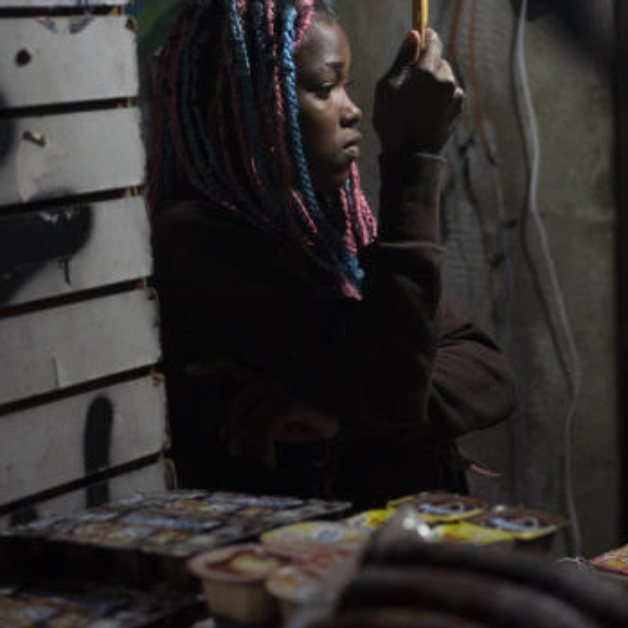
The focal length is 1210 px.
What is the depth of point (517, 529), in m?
2.148
